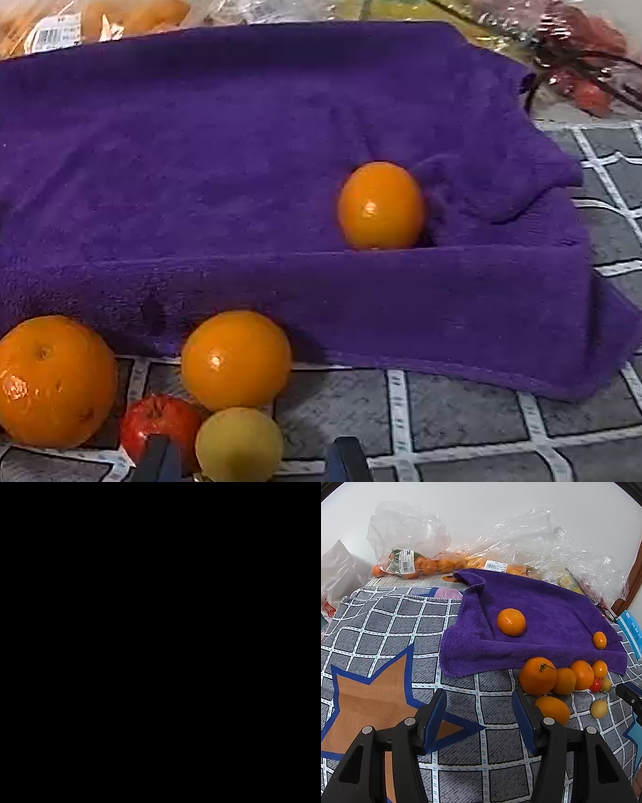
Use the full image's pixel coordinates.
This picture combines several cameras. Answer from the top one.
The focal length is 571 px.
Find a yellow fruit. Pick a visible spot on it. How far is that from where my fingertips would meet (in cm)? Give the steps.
Where the fingertips would meet: pixel (255, 465), depth ≈ 12.9 cm
Yellow fruit: pixel (239, 447), depth ≈ 14.9 cm
Ahead = object depth - fingertip depth = 14.9 - 12.9 = 2.0 cm
Right of the fingertips ≈ -0.4 cm
Down from the fingertips ≈ 0.1 cm
Total distance = sqrt(ahead^2 + right^2 + down^2) = sqrt(2.0^2 + (-0.4)^2 + 0.1^2) = 2.0 cm
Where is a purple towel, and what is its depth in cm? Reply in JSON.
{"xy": [205, 161], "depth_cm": 26.9}
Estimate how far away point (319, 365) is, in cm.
18.7
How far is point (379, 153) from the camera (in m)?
0.261
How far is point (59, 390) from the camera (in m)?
0.158
